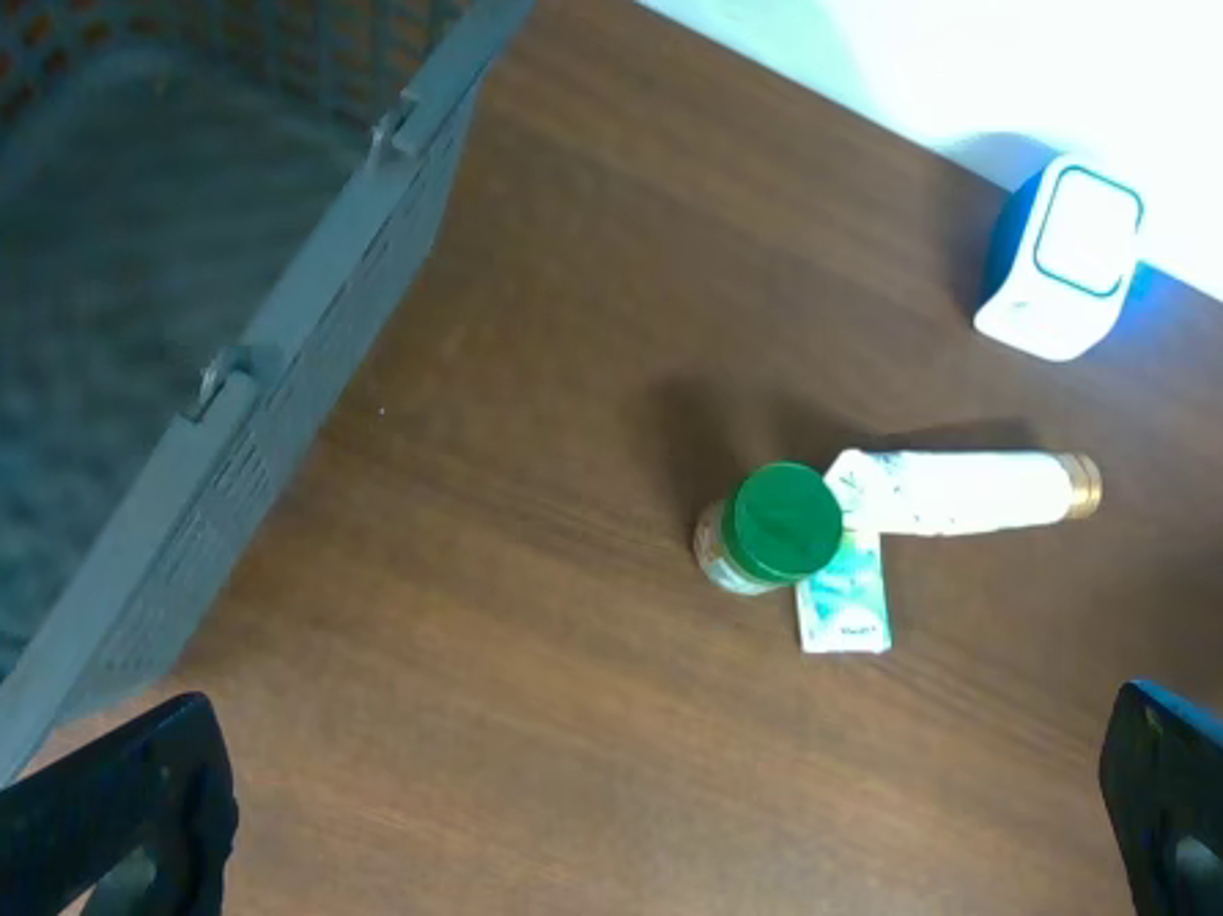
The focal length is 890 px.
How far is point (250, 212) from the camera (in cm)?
55.0
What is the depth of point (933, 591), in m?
0.604
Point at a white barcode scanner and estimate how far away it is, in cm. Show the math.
Location: (1062, 259)
Edge pixels: (1030, 353), (1093, 163)
Span in pixels = √((1093 − 1030)² + (353 − 163)²) = 200 px
Actual span ≈ 14.4 cm
Depth = focal length × actual span / span in pixels = 890 × 14.4 / 200 = 64.1 cm
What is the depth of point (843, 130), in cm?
70.8
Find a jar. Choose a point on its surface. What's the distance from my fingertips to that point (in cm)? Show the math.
Where the fingertips would meet: at (665, 740), depth ≈ 9.5 cm
Jar: at (769, 530), depth ≈ 50.0 cm
Ahead = object depth − fingertip depth = 50.0 − 9.5 = 40.5 cm
Right of the fingertips ≈ 5.4 cm
Down from the fingertips ≈ 2.5 cm
Total distance = √(ahead² + right² + down²) = √(40.5² + 5.4² + 2.5²) = 40.9 cm
